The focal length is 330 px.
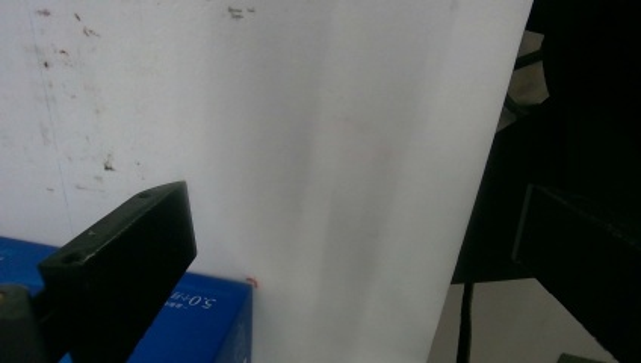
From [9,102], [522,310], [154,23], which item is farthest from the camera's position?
[522,310]

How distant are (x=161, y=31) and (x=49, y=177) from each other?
0.487ft

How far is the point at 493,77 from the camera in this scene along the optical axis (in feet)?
0.617

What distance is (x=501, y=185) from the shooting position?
0.347 metres

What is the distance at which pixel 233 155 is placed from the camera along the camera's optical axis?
22.3 centimetres

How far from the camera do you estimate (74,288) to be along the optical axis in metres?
0.058

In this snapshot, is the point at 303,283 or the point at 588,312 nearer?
the point at 588,312

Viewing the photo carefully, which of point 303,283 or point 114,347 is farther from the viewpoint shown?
point 303,283

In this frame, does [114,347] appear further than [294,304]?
No

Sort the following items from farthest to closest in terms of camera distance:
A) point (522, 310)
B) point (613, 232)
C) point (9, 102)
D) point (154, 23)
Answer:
point (522, 310)
point (9, 102)
point (154, 23)
point (613, 232)

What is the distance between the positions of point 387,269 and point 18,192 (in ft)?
0.958

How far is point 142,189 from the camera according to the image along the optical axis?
0.242 meters

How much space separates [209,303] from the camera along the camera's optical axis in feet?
0.756

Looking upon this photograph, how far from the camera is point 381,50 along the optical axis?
191 mm

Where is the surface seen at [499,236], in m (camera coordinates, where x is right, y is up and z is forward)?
(0.189, -0.058, 0.346)

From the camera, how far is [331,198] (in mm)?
225

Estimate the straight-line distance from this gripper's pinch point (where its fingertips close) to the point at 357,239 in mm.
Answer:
126

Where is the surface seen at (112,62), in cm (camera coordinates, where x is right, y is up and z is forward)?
(-13.6, 7.8, 21.2)

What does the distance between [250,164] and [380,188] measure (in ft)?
0.293

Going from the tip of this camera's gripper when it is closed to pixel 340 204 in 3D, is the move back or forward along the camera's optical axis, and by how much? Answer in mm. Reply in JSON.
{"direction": "forward", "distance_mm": 112}

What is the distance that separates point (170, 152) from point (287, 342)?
0.589 feet

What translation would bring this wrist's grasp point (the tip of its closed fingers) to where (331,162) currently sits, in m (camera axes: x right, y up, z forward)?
(-0.002, 0.020, 0.103)

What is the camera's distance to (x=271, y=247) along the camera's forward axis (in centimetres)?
24.4

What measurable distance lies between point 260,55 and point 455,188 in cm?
14.9

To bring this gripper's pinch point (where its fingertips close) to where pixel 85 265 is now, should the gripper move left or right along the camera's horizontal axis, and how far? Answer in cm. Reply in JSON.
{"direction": "left", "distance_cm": 5.1}

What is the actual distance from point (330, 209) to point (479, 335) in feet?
3.327

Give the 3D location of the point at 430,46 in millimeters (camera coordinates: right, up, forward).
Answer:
(62, 78, 187)
